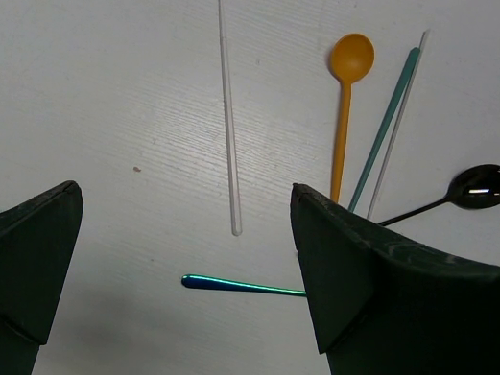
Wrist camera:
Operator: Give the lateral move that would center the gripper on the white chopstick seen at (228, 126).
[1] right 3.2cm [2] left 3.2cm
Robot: [1]
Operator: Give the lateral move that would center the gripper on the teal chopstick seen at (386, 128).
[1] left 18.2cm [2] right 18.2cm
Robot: [2]
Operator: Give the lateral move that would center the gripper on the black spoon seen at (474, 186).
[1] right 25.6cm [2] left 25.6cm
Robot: [1]
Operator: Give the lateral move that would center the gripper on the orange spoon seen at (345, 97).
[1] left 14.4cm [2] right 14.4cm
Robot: [2]
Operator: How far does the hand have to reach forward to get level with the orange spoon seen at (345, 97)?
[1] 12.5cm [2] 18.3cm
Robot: [2]
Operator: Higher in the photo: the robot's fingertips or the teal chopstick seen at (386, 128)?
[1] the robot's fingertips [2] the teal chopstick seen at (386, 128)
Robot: [2]
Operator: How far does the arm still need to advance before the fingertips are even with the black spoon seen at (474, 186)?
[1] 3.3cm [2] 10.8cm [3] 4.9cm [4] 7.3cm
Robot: [2]
